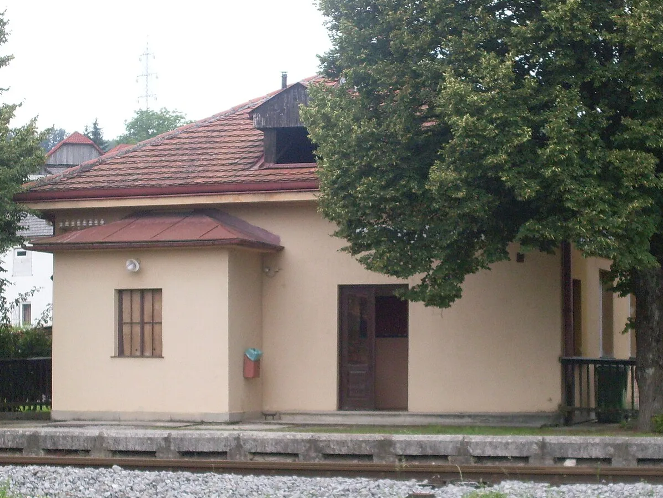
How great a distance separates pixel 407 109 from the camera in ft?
55.1

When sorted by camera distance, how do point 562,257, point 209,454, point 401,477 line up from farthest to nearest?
1. point 562,257
2. point 209,454
3. point 401,477

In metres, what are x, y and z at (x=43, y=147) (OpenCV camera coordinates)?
(-6.43, -2.27, 26.03)

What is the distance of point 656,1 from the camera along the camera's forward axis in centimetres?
1448

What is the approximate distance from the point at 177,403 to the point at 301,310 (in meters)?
2.83

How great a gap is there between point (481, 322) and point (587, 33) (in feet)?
21.5

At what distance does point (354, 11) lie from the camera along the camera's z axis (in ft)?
58.3

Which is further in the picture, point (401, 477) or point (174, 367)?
point (174, 367)

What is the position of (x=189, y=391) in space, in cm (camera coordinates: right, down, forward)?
(-253, 255, 2058)

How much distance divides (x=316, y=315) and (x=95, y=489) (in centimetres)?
968

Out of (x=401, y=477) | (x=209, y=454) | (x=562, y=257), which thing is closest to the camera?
(x=401, y=477)

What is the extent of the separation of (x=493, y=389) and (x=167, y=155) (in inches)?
335

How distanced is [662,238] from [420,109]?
4.32 metres

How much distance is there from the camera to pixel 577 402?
65.9 ft

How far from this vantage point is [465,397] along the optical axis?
66.1ft

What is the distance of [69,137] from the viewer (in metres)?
78.2

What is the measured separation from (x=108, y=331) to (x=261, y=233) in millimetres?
3363

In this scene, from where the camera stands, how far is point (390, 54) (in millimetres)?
17499

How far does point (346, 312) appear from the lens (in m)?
21.1

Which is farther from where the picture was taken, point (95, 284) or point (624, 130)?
point (95, 284)

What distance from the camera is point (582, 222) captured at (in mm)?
15027

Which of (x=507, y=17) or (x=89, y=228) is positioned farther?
(x=89, y=228)

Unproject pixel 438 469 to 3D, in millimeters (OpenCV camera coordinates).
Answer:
(1186, 2442, 12469)
